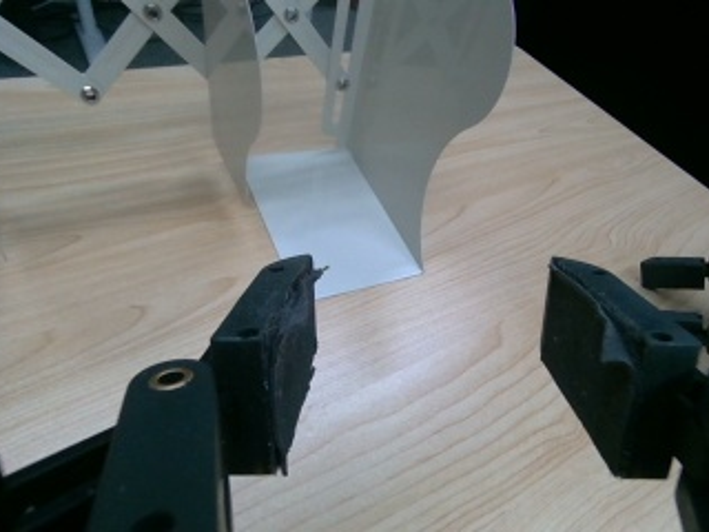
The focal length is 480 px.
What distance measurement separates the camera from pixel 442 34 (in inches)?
9.88

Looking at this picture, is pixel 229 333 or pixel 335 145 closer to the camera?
pixel 229 333

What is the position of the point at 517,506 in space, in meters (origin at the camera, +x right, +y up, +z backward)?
(0.078, -0.116, -0.225)

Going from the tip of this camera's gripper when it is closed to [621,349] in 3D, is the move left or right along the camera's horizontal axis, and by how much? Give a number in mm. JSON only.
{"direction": "right", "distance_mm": 25}

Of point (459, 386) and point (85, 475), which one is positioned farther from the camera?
point (459, 386)

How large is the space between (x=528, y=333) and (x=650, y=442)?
23.6cm

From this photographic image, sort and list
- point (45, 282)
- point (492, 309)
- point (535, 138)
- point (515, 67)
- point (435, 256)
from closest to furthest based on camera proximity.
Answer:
1. point (45, 282)
2. point (492, 309)
3. point (435, 256)
4. point (535, 138)
5. point (515, 67)

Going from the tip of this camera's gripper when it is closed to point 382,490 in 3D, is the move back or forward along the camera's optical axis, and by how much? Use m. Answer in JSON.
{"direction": "forward", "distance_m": 0.108}

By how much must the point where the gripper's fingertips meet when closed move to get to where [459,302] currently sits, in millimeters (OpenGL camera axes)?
(51, -16, -190)

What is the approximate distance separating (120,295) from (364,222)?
15.7 centimetres

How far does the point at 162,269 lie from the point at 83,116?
159 millimetres

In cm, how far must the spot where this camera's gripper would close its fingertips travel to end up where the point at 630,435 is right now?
5.3

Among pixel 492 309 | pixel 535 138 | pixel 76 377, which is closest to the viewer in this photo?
pixel 76 377

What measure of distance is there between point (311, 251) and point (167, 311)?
9.2 centimetres

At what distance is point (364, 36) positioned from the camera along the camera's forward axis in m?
0.32

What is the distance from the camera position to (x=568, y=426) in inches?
10.12

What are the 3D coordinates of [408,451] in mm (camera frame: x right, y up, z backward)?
(27, -91, -235)

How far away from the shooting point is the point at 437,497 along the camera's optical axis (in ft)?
0.73

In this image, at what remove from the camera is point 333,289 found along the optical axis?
292mm

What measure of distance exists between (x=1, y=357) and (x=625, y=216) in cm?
44.1

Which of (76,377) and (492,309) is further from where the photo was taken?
(492,309)

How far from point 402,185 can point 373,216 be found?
3.5cm

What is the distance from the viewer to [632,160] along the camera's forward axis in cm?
46.6

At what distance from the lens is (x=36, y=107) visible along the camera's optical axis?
354 millimetres

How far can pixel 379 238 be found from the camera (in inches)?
12.87

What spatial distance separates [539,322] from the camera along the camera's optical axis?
304 mm

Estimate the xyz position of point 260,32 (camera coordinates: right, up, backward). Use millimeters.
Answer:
(-57, 143, -298)
